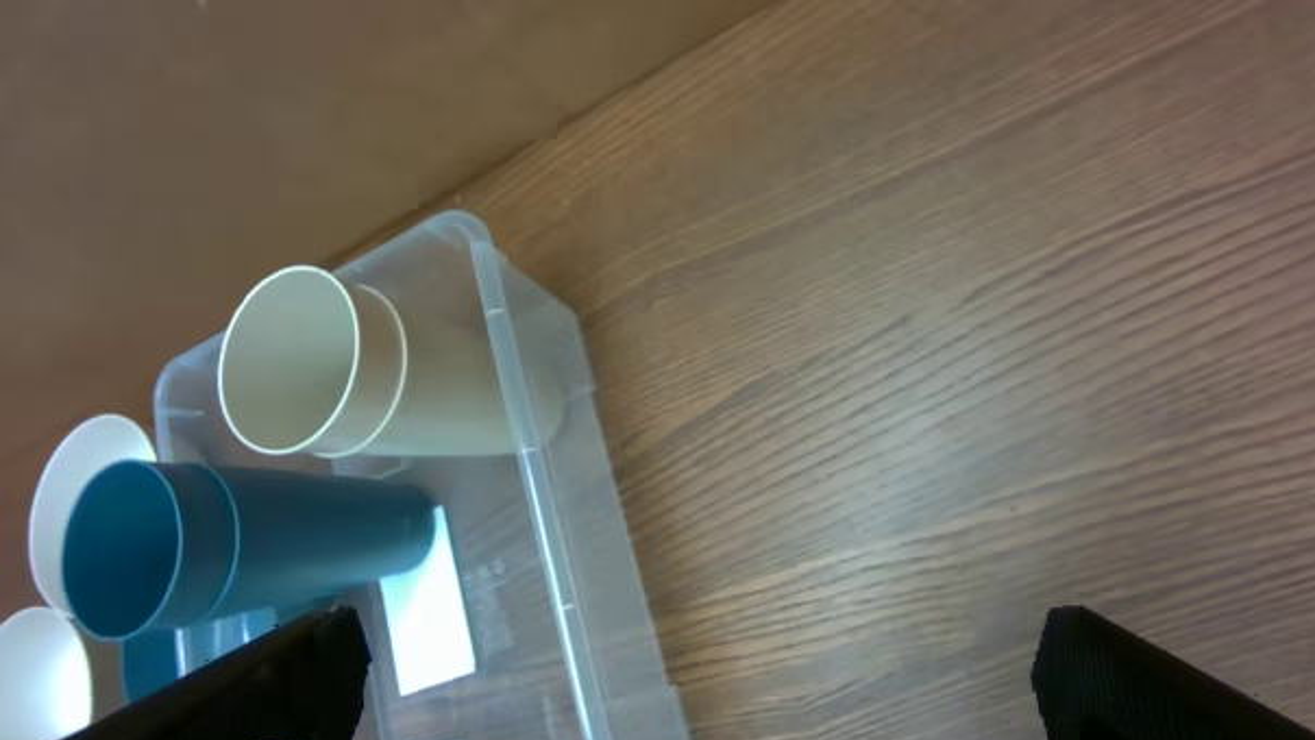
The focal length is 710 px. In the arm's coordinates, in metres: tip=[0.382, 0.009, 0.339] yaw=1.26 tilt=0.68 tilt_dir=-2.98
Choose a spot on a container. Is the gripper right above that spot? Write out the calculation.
Container: at (545, 704)
Spot straight below the gripper: (894, 541)
Offset right in the image ≈ -0.232 m
Offset up in the image ≈ -0.114 m
Image right, in the arm's axes = (cos(yaw), sin(yaw)) = (cos(1.26), sin(1.26)) = (0.306, 0.952)
Image up, in the arm's axes = (-sin(yaw), cos(yaw)) = (-0.952, 0.306)
Move = offset right × image right + offset up × image up = -0.232 × (0.306, 0.952) + (-0.114) × (-0.952, 0.306) = (0.038, -0.256) m
New position = tip + move = (0.382, 0.009) + (0.038, -0.256) = (0.420, -0.247) m
Distance to move = √(0.038² + (-0.256)²) = 0.259 m
Lined up (within 0.02 m)? 0.259 ≥ 0.02, so no
